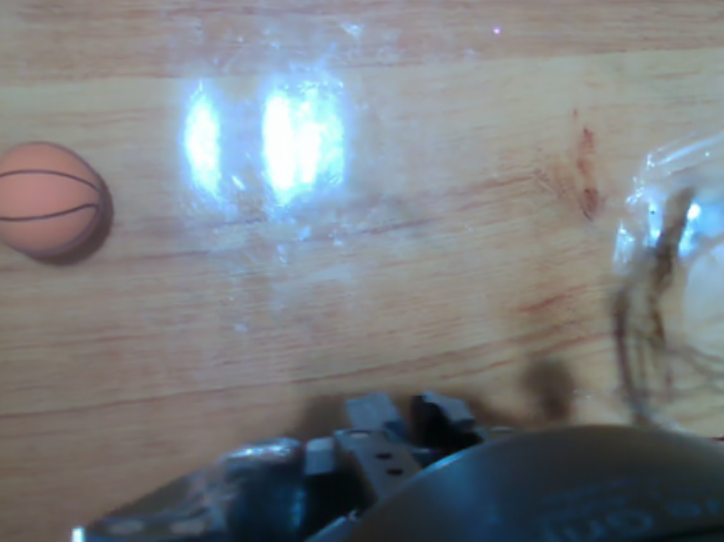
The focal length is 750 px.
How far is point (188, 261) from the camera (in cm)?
42.9
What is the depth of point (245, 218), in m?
0.428
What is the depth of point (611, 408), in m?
0.422
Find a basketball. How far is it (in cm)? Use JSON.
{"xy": [42, 187], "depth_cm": 37.4}
